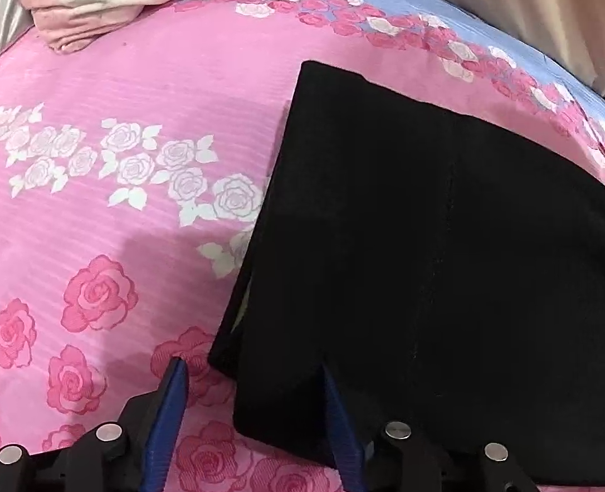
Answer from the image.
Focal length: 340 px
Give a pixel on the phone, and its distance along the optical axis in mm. not visible
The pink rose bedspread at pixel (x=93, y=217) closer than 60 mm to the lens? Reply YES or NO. NO
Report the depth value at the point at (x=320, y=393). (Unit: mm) 107 mm
